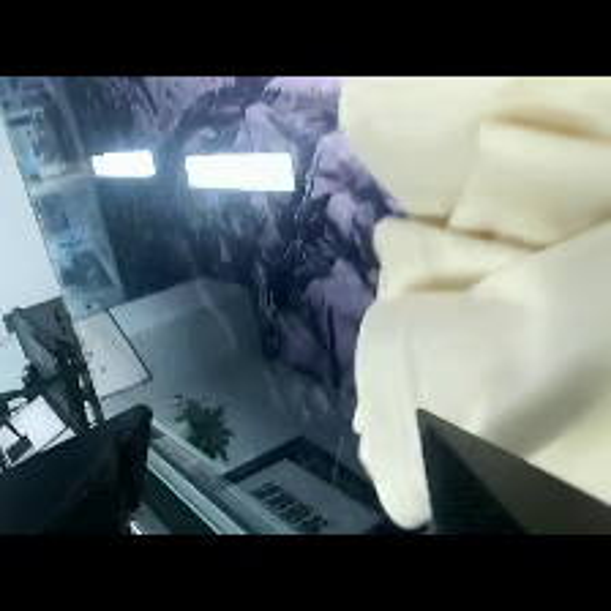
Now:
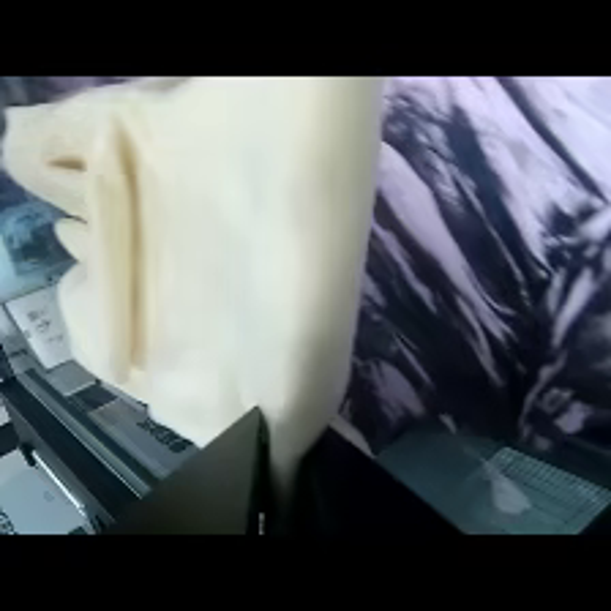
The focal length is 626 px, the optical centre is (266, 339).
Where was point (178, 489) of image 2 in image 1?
on the gripper
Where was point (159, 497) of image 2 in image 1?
on the gripper
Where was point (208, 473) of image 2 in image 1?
on the gripper
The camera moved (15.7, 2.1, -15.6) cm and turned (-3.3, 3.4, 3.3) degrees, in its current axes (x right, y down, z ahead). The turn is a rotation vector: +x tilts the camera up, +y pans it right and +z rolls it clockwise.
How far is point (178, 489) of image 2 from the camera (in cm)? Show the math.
In image 1: it moves with the camera, so can't triangulate
Depth by eye ≈ 11.0 cm
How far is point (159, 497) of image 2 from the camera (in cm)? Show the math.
In image 1: it moves with the camera, so can't triangulate
Depth by eye ≈ 10.7 cm
